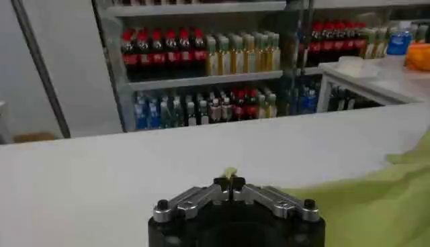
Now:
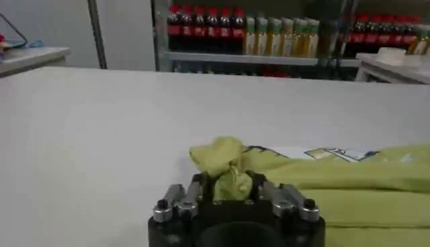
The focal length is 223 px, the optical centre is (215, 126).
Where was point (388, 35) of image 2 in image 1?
[341, 41]
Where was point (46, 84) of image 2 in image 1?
out of view
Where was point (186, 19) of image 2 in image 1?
[142, 46]
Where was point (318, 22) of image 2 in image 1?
[277, 35]
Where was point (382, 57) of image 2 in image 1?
[343, 66]
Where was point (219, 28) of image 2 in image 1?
[179, 52]
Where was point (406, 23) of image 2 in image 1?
[355, 28]
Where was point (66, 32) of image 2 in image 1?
[1, 68]
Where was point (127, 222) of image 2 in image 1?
out of view
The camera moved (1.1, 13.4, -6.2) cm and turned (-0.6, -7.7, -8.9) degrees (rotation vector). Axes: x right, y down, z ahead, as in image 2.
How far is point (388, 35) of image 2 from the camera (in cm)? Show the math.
Same point in image 1: (341, 41)
Lens distortion: small
Without the rotation = (341, 41) rotated by (0.6, 7.7, 8.9) degrees = (398, 55)
Shift in y = 55 - 35 = 20 px
Pixels from centre = 55 - 126 = -71 px
Depth = (focal length × move down - pixels from centre × move ahead) / shift = (223 × 13.4 - (-71) × (-6.2)) / 20 = (2988.2 - 440.2) / 20 = 2548 / 20 = 127.4 cm
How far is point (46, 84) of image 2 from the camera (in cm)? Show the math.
Same point in image 1: out of view, so can't triangulate
Estimated depth ≈ 49.6 cm
